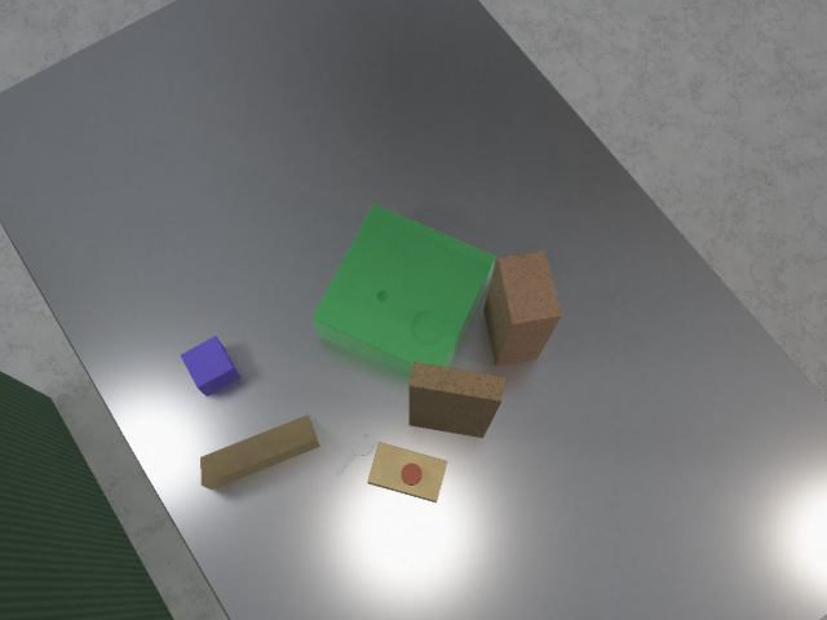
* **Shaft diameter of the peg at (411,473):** 2.2 centimeters
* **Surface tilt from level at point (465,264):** 0 deg
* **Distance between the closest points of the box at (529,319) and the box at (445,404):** 6.1 centimeters
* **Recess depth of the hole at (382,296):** 0.7 centimeters
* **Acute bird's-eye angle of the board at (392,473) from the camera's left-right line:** 16 deg
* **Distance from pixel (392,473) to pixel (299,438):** 10.6 centimeters
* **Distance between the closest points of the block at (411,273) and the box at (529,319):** 0.8 centimeters
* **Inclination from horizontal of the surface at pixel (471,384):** 0 deg
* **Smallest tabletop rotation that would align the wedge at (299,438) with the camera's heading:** 67 deg
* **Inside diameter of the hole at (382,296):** 1.3 centimeters
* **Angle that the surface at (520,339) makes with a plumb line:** 0 deg
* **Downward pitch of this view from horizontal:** 71 deg
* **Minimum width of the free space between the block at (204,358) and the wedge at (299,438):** 6.2 centimeters
